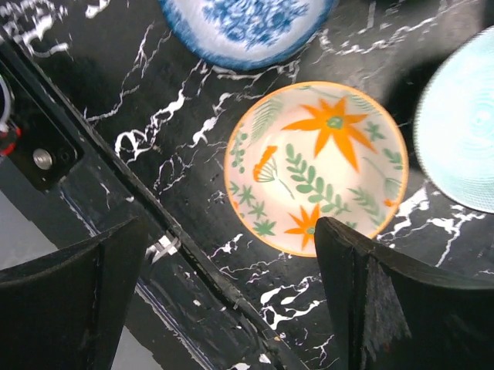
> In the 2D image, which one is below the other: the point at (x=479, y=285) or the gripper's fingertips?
The point at (x=479, y=285) appears below the gripper's fingertips in the 2D image.
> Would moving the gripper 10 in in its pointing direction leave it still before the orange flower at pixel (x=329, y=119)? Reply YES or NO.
NO
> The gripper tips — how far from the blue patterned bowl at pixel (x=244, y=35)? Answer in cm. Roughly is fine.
15 cm, roughly.
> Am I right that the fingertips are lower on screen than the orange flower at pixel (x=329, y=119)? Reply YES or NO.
YES.
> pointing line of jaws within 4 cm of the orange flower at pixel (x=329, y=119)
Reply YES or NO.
NO
